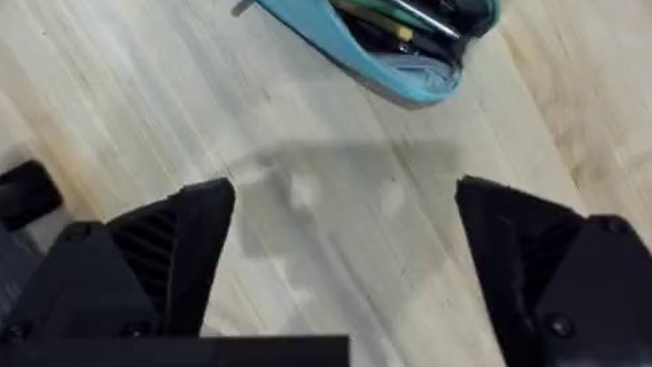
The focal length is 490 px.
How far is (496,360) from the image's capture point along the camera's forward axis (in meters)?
0.48

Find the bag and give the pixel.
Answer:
[350,16]

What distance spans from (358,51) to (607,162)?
275mm

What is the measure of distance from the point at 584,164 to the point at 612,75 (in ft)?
0.28

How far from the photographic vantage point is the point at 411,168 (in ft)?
1.46

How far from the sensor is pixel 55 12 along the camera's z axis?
1.350 feet

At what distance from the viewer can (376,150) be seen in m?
0.44

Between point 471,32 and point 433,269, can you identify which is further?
point 433,269

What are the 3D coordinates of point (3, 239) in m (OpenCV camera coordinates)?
(-0.767, 0.131, 1.198)

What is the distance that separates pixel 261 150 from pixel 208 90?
70 mm

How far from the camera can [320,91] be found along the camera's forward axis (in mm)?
432

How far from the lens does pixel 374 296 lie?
1.515 feet

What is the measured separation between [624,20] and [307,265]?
37.0 cm

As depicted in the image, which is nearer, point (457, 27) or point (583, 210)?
point (457, 27)

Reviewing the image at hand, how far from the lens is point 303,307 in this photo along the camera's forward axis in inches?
18.11

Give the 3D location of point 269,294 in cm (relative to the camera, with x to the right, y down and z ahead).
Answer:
(-5.1, 10.1, 45.6)

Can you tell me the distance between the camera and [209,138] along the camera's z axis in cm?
43.3

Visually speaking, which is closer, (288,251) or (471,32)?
(471,32)
